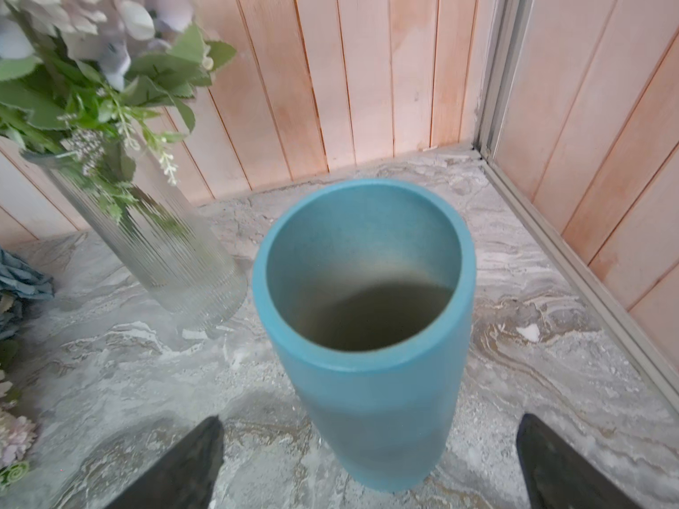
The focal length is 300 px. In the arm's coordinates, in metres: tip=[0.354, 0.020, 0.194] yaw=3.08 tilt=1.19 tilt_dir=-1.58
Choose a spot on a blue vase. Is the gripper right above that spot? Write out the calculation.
Blue vase: at (367, 393)
Spot straight below the gripper: (391, 494)
Gap right in the image ≈ 0.004 m
Gap up in the image ≈ 0.005 m
Image right, in the arm's axes = (cos(yaw), sin(yaw)) = (cos(3.08), sin(3.08)) = (-0.998, 0.062)
Image up, in the arm's axes = (-sin(yaw), cos(yaw)) = (-0.062, -0.998)
Move = gap right × image right + gap up × image up = 0.004 × (-0.998, 0.062) + 0.005 × (-0.062, -0.998) = (-0.004, -0.005) m
Target = tip + move = (0.354, 0.020) + (-0.004, -0.005) = (0.350, 0.015) m
Length of the move = √((-0.004)² + (-0.005)²) = 0.006 m
Lined up (within 0.02 m)? 0.006 < 0.02, so yes
